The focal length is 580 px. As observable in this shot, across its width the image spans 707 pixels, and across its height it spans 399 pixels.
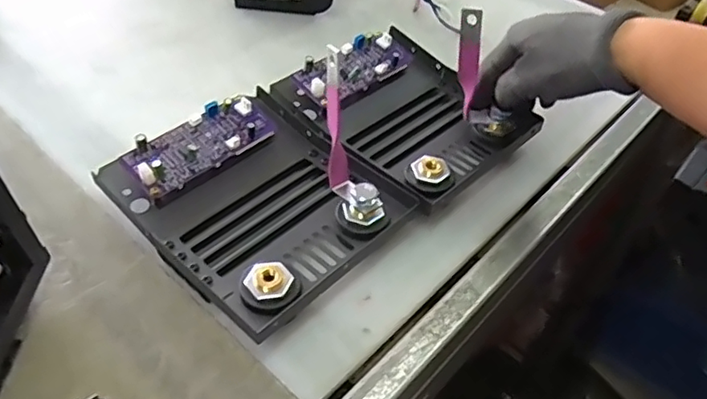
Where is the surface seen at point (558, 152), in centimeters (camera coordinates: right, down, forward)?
(17.8, -4.1, 50.5)

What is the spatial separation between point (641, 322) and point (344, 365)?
0.85 m

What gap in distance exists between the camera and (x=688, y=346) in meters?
0.97

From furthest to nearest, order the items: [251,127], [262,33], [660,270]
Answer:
[660,270]
[262,33]
[251,127]

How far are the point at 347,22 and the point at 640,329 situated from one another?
773mm

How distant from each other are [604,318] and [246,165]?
0.85 meters

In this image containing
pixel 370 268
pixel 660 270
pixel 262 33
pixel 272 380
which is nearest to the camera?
pixel 272 380

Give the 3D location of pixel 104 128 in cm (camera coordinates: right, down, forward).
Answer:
(-21.2, -6.0, 49.6)

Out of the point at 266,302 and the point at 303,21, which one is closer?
the point at 266,302

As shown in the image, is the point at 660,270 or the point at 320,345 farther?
the point at 660,270

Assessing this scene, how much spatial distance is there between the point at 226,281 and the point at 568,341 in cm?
97.2

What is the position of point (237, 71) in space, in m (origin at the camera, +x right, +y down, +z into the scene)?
(-0.112, -0.123, 0.561)

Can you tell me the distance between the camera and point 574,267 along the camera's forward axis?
1.07 meters

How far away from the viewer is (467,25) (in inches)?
16.62

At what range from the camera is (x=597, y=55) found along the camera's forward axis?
36.9 centimetres

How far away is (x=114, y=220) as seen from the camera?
42.7 centimetres

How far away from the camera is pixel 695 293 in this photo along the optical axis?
963 millimetres

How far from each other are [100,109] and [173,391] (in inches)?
11.20

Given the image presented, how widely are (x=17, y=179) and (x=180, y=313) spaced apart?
18.7 centimetres

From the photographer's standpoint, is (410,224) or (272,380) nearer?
(272,380)

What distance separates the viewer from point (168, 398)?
33.2 centimetres

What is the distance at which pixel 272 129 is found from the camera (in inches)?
18.54

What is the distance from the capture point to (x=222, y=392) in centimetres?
33.8
